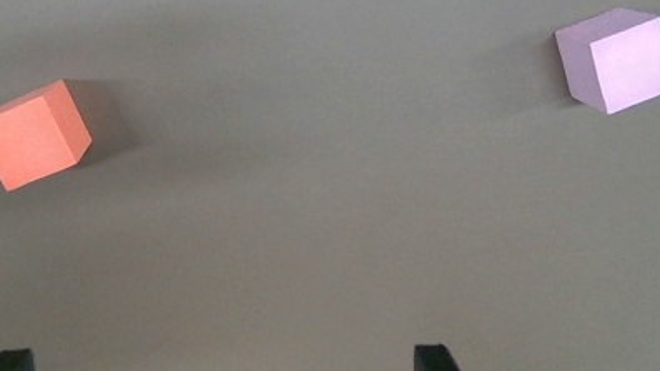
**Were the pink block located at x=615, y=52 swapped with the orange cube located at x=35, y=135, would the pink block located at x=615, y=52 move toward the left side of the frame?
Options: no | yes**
yes

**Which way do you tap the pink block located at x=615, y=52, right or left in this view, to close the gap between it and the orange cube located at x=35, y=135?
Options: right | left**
left

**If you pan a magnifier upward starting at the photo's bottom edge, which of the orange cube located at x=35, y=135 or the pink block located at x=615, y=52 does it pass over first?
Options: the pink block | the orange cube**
the orange cube

